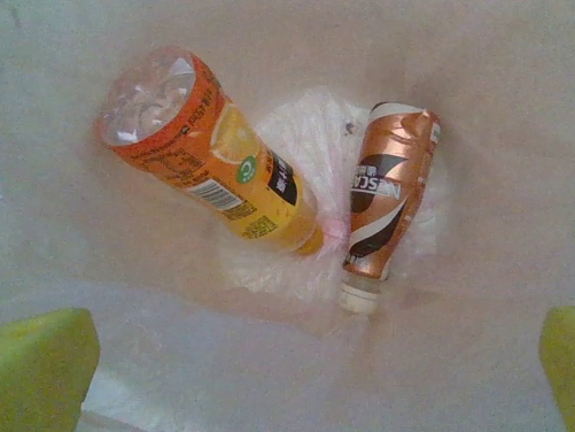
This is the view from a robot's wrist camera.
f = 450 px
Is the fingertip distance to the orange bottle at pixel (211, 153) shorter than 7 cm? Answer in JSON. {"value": false}
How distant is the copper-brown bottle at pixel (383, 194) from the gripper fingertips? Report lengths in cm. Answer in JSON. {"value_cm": 24.7}
